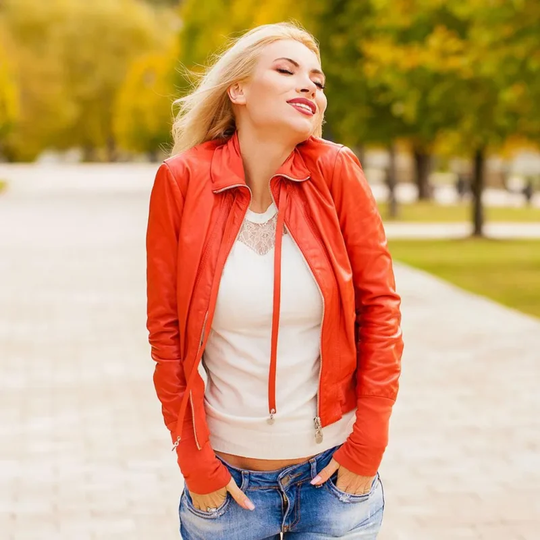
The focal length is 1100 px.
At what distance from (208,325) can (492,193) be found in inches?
1540

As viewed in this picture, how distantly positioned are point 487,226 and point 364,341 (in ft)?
72.0

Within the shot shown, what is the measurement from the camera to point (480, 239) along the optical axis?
20.6m

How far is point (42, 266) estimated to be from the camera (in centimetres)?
1580

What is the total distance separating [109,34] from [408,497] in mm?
75723

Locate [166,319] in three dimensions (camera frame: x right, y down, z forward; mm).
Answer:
(-243, 116, 2582)

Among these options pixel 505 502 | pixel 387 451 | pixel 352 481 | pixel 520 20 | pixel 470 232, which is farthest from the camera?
pixel 470 232

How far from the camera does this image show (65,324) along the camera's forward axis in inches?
411

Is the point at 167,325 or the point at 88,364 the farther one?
the point at 88,364

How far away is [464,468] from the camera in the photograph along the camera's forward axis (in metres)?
5.58

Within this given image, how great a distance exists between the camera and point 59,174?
65.6 m

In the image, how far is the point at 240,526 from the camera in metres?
2.61

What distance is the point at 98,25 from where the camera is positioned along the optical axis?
76250 mm

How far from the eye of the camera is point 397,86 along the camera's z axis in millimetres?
18109

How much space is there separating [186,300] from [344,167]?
18.9 inches

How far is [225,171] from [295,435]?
64 cm

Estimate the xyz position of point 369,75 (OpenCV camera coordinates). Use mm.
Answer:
(1720, -3352, 19047)

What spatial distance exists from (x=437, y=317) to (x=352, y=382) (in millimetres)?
8352

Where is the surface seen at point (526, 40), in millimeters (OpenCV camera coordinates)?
(2848, -2555, 12258)

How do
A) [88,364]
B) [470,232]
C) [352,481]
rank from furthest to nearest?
[470,232] > [88,364] > [352,481]

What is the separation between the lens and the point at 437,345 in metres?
9.15

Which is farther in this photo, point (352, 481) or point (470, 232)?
point (470, 232)

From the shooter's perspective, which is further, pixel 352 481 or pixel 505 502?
pixel 505 502
